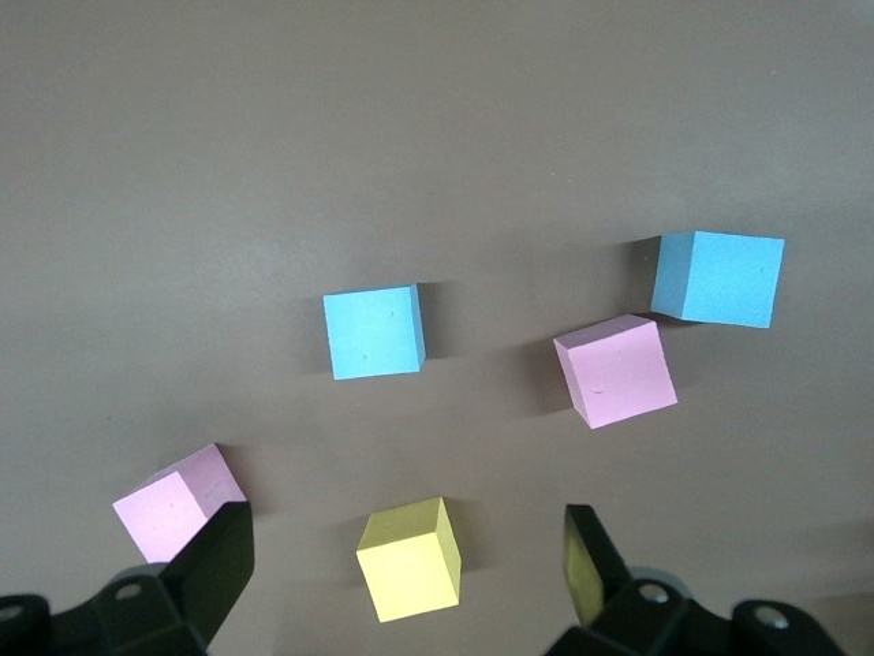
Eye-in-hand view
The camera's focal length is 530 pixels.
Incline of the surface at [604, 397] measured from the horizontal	1°
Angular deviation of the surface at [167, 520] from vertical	89°
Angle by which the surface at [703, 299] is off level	2°
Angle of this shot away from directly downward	8°
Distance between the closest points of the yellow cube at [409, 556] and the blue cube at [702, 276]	21.9 centimeters
